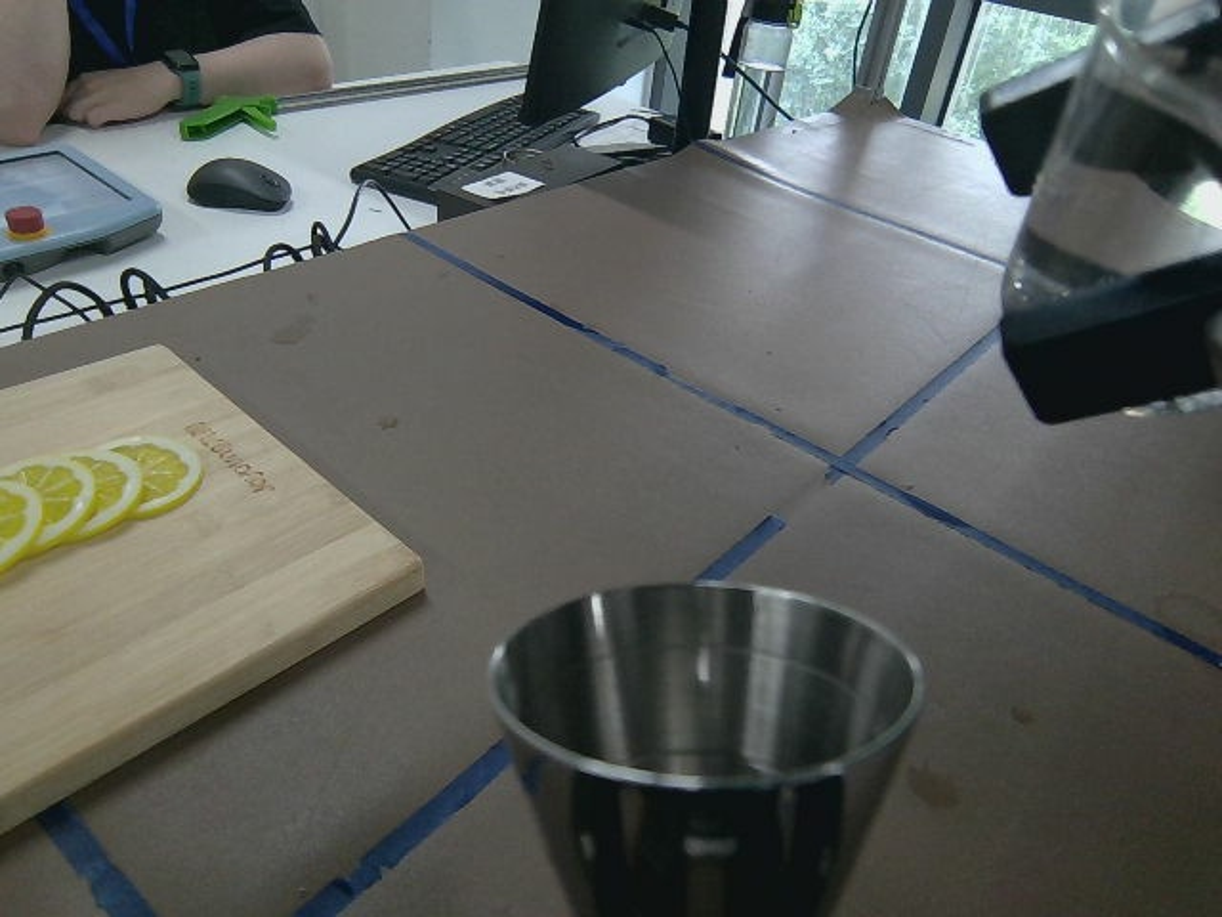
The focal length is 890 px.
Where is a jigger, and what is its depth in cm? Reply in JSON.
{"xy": [707, 734], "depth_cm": 18.2}
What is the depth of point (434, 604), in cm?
39.3
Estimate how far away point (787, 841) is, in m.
0.12
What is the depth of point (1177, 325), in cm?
11.8
